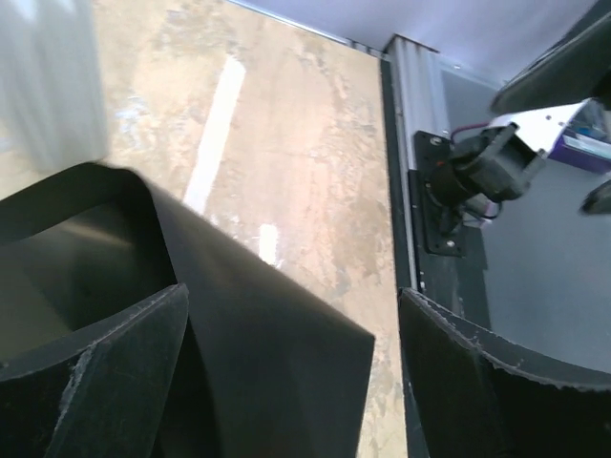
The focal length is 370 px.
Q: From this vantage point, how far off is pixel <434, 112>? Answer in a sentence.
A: Seen from the camera, pixel <434, 112> lies at a depth of 61.8 cm.
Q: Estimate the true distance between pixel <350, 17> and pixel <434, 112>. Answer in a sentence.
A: The vector from pixel <350, 17> to pixel <434, 112> has a length of 20.8 cm.
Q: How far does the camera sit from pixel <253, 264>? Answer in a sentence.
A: Seen from the camera, pixel <253, 264> lies at a depth of 40.0 cm.
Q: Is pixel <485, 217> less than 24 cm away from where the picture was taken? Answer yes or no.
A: No.
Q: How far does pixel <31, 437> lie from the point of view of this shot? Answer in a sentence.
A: The distance between the lens and pixel <31, 437> is 6.5 cm.
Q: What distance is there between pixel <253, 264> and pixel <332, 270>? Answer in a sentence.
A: The distance from pixel <253, 264> to pixel <332, 270> is 10.4 cm.
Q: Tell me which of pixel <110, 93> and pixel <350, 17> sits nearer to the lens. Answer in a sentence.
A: In the comparison between pixel <110, 93> and pixel <350, 17>, the closer to the camera is pixel <110, 93>.
